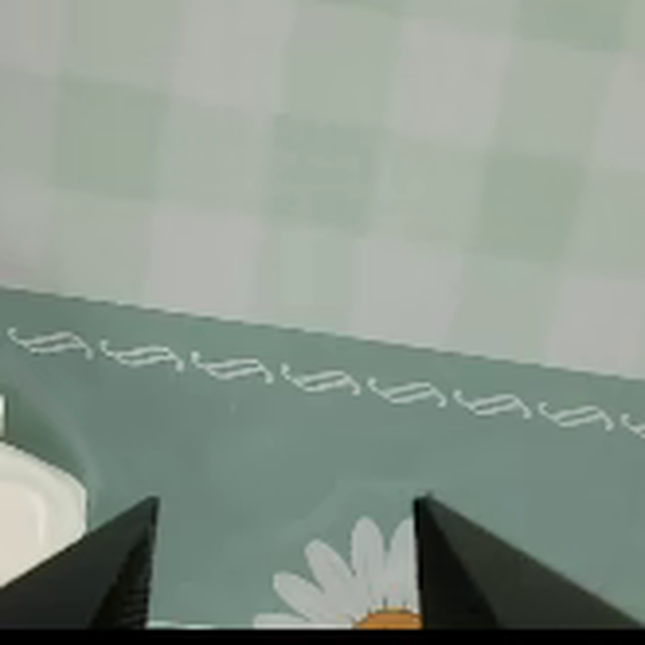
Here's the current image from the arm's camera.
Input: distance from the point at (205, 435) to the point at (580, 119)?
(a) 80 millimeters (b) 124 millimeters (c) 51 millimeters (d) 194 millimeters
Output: d
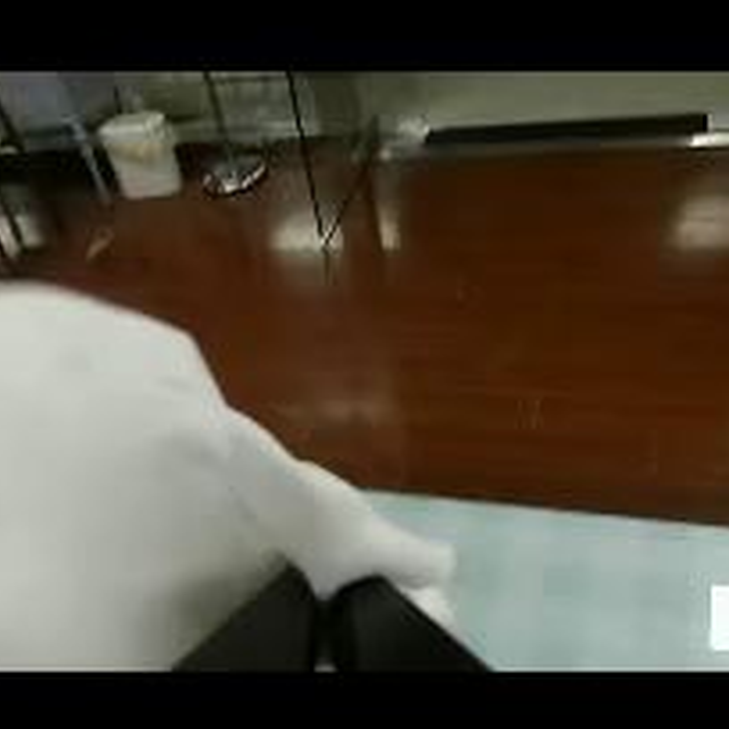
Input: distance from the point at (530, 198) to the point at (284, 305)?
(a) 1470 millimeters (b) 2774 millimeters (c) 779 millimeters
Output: c
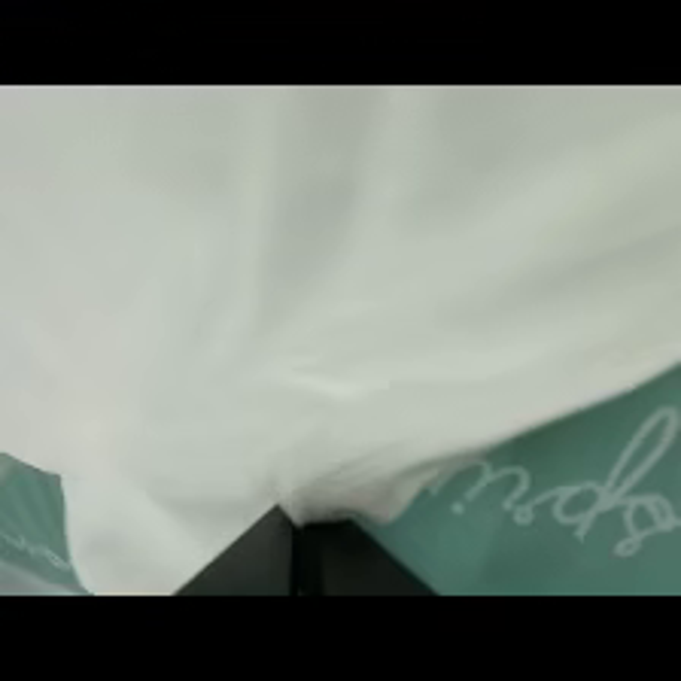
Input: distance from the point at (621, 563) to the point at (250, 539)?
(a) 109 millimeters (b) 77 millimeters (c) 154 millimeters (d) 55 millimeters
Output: a
